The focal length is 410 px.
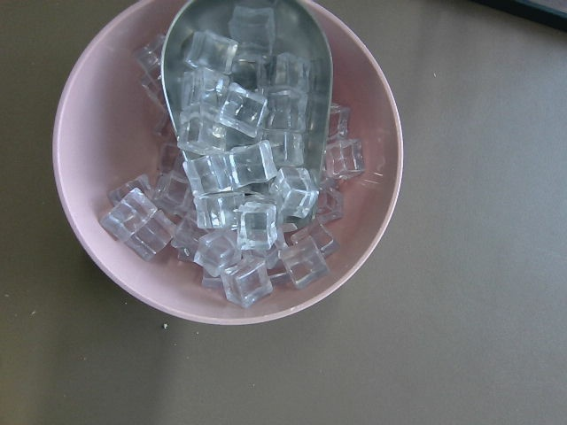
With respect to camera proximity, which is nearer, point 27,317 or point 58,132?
point 58,132

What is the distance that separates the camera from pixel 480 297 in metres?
0.354

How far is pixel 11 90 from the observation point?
31.7 cm

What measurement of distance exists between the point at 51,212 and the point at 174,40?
0.176 metres

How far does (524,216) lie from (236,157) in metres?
0.270

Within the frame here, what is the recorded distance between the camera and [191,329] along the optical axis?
12.86 inches

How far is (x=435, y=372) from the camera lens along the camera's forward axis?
1.140 feet

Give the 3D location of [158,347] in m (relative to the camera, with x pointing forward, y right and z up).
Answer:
(0.323, -0.100, -0.108)

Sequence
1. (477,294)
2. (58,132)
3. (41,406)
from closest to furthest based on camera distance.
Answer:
(58,132) < (41,406) < (477,294)

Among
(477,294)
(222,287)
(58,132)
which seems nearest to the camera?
(58,132)

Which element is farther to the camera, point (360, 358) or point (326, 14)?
point (360, 358)

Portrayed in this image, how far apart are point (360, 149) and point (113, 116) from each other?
167 millimetres

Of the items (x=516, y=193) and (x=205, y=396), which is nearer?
(x=205, y=396)

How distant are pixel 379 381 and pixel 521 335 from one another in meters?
0.132

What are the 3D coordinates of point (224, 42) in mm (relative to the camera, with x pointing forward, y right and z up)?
(243, -36, 100)

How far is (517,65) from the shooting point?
36.4cm

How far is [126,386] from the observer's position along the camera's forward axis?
1.049ft

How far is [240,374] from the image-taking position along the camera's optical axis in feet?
1.081

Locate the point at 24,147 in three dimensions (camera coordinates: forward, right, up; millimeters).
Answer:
(317, -202, 50)

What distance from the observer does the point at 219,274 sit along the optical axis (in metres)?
0.257

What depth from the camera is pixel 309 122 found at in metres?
0.249

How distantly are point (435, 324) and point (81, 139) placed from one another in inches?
11.98

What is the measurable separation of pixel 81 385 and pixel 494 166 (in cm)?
38.6
